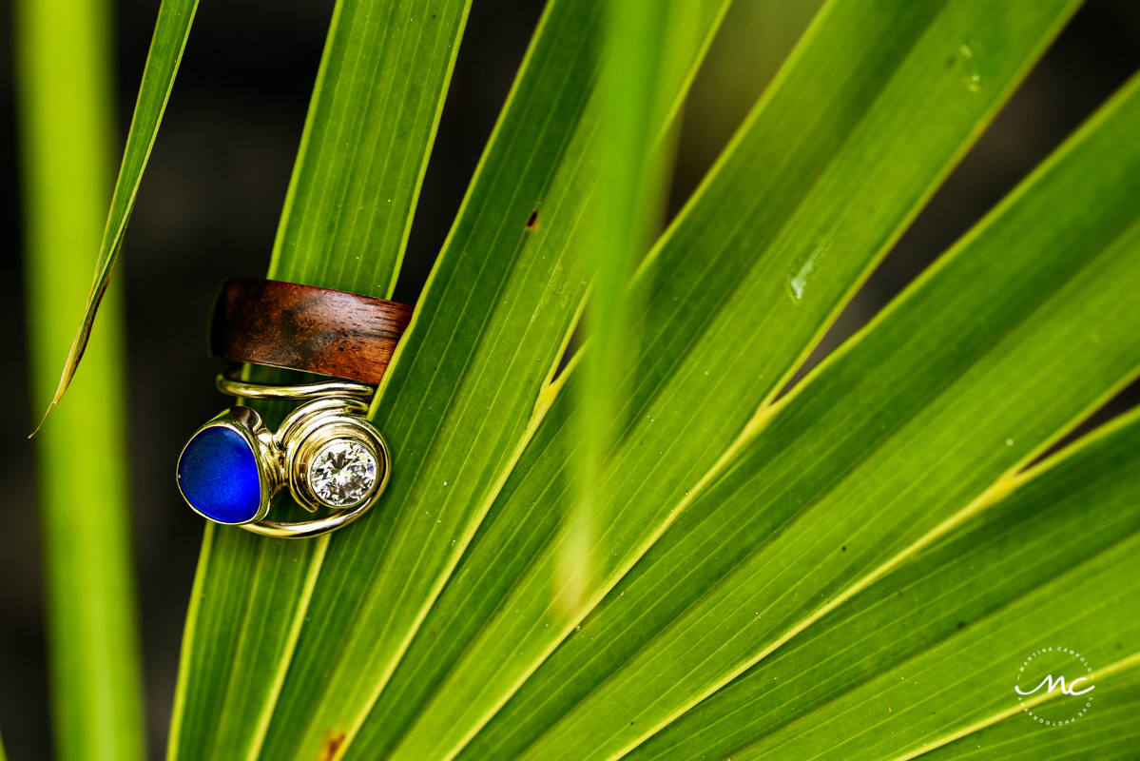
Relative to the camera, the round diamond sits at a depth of 2.9 inches.
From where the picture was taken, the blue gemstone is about 3.0 inches away.
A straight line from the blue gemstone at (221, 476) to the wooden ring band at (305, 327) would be 0.7 inches long.
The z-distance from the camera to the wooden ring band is 3.0 inches.
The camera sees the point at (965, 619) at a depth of 2.8 inches.
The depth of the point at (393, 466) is 3.1 inches.
